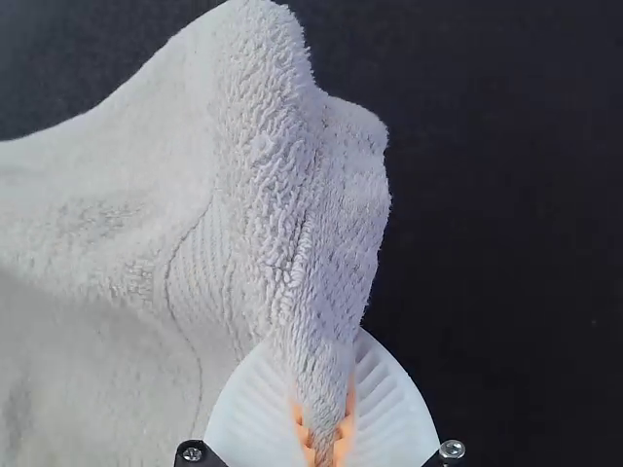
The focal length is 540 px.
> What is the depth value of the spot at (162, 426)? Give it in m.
~0.202 m.
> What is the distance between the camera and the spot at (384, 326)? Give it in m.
~0.213 m.
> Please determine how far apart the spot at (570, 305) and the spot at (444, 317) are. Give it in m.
~0.055 m.
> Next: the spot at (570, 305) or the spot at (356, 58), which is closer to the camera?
The spot at (570, 305).
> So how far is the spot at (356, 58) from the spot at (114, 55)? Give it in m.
~0.164 m.
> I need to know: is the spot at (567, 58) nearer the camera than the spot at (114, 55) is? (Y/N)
Y.
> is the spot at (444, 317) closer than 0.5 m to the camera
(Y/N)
Y.
